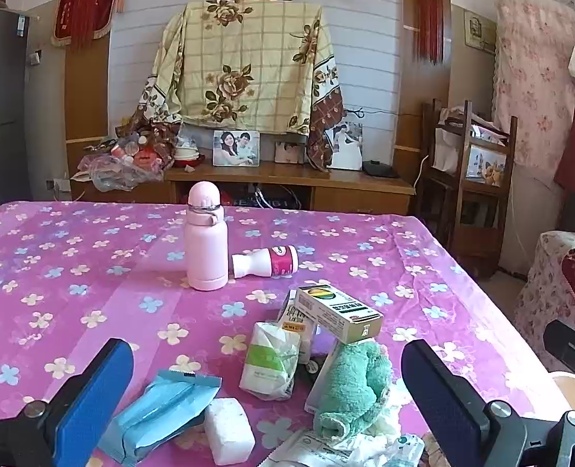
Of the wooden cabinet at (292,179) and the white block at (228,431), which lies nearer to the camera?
That's the white block.
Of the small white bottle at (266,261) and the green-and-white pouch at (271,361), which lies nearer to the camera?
That's the green-and-white pouch.
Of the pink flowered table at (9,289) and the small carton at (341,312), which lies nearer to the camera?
That's the small carton.
